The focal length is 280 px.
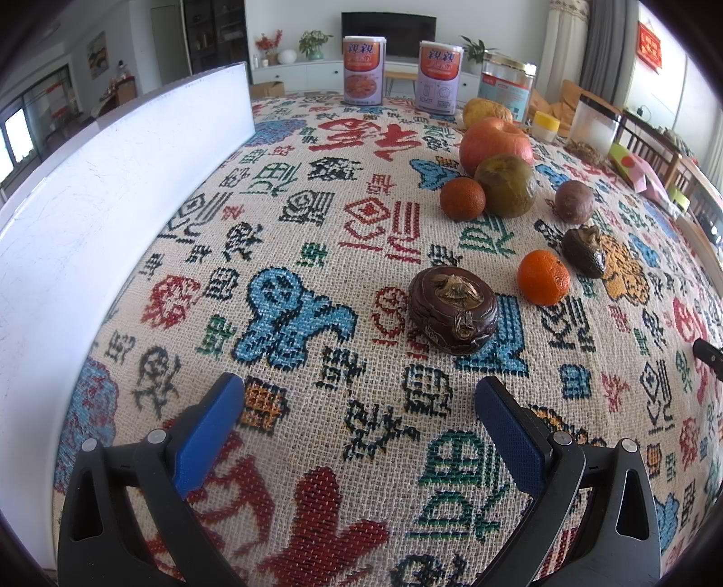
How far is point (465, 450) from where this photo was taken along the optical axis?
97 mm

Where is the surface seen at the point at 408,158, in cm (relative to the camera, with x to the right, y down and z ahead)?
(4.8, -13.4, 24.0)

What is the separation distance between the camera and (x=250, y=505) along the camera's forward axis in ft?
0.269

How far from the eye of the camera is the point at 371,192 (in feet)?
0.660

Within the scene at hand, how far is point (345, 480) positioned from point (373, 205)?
0.555 ft

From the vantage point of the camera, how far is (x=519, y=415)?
0.075 m

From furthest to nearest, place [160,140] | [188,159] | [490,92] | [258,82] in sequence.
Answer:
[258,82], [490,92], [188,159], [160,140]

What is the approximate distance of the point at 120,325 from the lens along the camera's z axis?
12.8 centimetres

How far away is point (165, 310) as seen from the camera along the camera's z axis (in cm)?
13.6

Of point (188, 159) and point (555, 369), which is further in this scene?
point (188, 159)

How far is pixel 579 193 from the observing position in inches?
6.55

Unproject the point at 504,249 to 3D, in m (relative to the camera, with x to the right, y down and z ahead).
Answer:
(0.098, -0.034, 0.167)

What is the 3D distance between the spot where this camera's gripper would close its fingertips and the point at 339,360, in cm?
1.4

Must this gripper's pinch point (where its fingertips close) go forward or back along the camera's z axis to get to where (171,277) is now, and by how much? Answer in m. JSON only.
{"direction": "forward", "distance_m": 0.020}

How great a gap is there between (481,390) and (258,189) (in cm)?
21.3

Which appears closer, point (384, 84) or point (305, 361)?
point (305, 361)

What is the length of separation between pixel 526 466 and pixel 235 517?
0.107 m

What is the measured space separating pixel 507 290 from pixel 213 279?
17.3 cm

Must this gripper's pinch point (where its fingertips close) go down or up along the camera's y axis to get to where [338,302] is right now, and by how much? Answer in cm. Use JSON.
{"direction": "up", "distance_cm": 3.3}

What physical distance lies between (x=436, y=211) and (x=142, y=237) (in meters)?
0.220

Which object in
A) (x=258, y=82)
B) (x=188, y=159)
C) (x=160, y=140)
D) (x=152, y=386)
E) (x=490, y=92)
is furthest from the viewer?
(x=258, y=82)

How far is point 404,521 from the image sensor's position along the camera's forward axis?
0.080m

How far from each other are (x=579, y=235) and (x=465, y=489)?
17.8cm

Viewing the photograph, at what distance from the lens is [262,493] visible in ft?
0.280

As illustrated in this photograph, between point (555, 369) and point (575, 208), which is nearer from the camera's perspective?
point (555, 369)

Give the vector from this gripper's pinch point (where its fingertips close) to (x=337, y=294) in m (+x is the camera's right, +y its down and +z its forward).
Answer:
(-0.010, -0.037, 0.013)

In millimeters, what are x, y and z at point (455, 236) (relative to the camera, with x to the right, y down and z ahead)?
(64, -41, 172)
